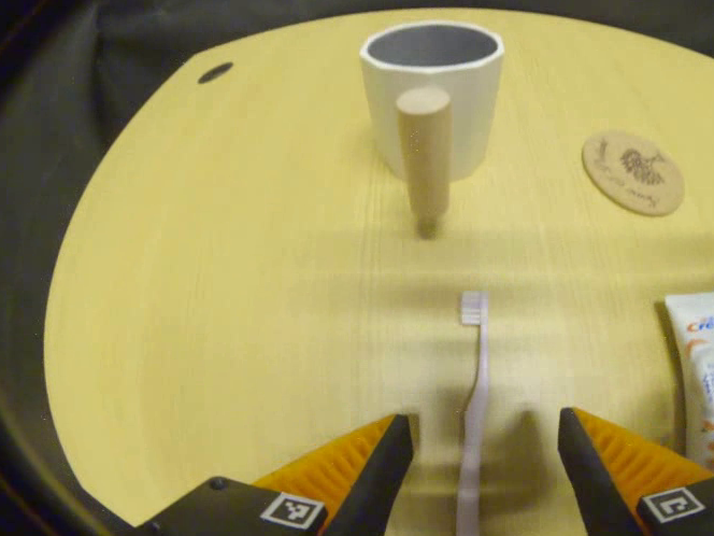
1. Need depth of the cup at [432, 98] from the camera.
Approximately 0.129 m
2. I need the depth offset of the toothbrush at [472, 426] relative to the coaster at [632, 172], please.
Approximately -0.037 m
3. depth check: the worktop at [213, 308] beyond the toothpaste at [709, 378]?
Yes
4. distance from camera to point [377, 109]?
Approximately 0.199 m
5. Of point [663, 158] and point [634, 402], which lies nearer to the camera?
Point [634, 402]
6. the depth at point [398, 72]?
Approximately 0.158 m
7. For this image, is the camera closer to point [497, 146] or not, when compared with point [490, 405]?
No
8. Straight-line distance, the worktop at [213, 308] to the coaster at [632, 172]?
Approximately 0.348 m
